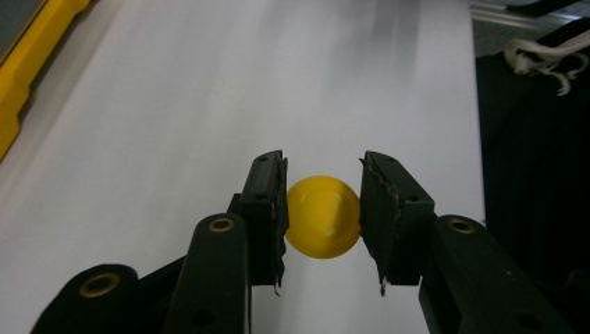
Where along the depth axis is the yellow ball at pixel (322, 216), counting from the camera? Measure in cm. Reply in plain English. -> The yellow ball at pixel (322, 216) lies at roughly 8.7 cm from the camera.
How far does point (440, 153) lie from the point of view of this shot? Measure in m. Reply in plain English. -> The estimated depth of point (440, 153) from the camera is 0.218 m.
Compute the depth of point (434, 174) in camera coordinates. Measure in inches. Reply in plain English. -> Point (434, 174) lies at roughly 8.3 in from the camera.
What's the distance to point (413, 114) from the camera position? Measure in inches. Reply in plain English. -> The depth of point (413, 114) is 9.0 in.
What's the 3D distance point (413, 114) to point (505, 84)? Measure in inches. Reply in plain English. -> The straight-line distance between point (413, 114) and point (505, 84) is 5.8 in.
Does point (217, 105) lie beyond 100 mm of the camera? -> yes
